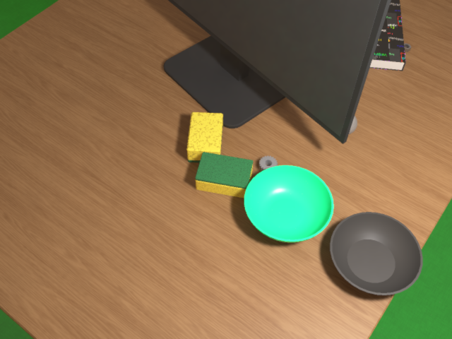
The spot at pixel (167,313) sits 75 centimetres from the camera.
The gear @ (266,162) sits 90 centimetres from the camera.
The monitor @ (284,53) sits 82 centimetres from the camera.
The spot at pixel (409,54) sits 107 centimetres from the camera.
